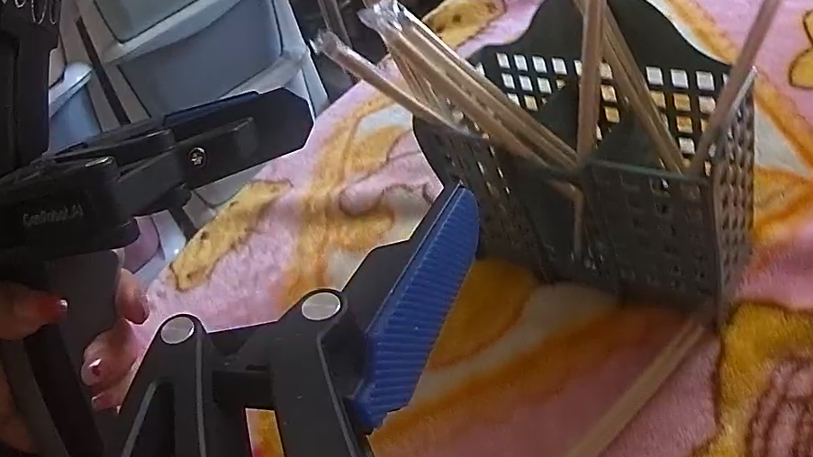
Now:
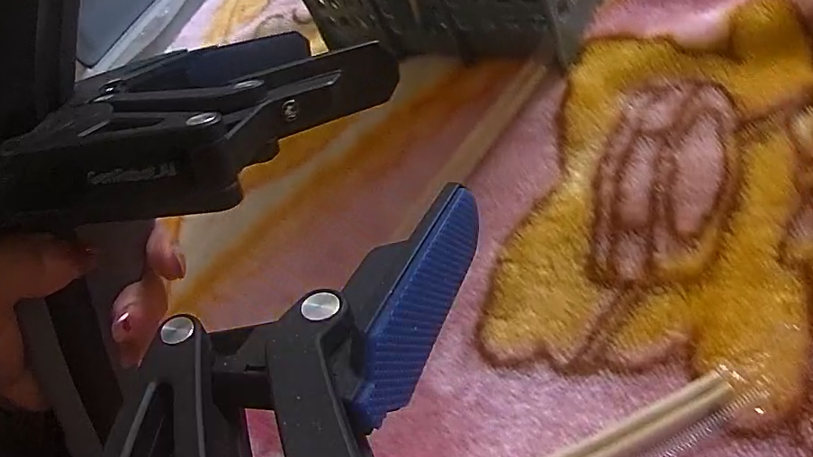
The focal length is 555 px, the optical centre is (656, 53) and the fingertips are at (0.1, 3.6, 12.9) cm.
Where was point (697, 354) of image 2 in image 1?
out of view
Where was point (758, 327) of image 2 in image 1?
out of view
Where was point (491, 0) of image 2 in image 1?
[663, 268]
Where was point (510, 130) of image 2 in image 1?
[671, 381]
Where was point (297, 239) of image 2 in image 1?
[450, 441]
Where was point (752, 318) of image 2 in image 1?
out of view
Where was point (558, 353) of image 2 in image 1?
out of view
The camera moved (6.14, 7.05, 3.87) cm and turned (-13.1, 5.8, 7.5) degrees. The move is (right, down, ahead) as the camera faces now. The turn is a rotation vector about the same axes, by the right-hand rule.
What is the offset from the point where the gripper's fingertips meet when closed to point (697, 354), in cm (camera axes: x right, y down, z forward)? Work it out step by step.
Match in image 1: out of view, so can't triangulate
Depth ≈ 15.1 cm
Right of the camera ≈ 1.2 cm
Down from the camera ≈ 9.2 cm
From the fingertips = (right, down, depth) - fingertips = (1.2, 9.2, 15.1) - (0.1, 3.6, 12.9) = (1.1, 5.6, 2.2) cm
If I closed now, would that point be between the fingertips? no
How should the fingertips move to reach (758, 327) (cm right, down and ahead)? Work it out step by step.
Match in image 1: out of view, so can't triangulate
Depth ≈ 15.4 cm
Right of the camera ≈ 3.1 cm
Down from the camera ≈ 8.5 cm
From the fingertips = (right, down, depth) - fingertips = (3.1, 8.5, 15.4) - (0.1, 3.6, 12.9) = (3.0, 4.9, 2.5) cm
If I closed now, would that point be between the fingertips? no
